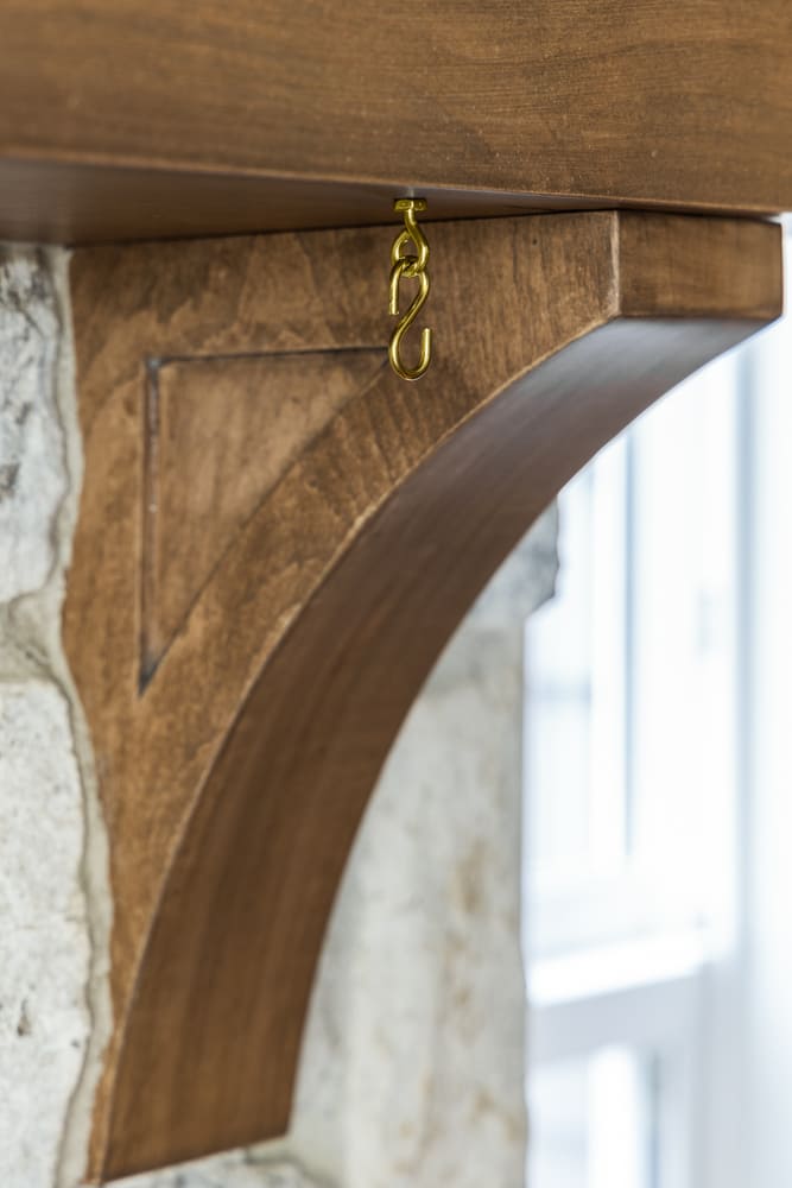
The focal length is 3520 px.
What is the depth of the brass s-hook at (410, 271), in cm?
108.8
